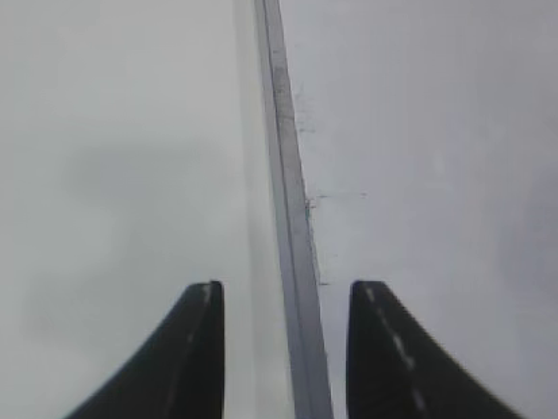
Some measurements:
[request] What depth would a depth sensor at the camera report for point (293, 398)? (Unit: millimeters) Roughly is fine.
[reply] 282 mm
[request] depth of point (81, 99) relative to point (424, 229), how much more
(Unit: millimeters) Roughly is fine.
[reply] 50 mm
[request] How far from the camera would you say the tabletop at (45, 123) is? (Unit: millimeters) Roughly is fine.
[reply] 369 mm
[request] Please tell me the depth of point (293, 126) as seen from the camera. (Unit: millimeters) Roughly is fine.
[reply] 367 mm
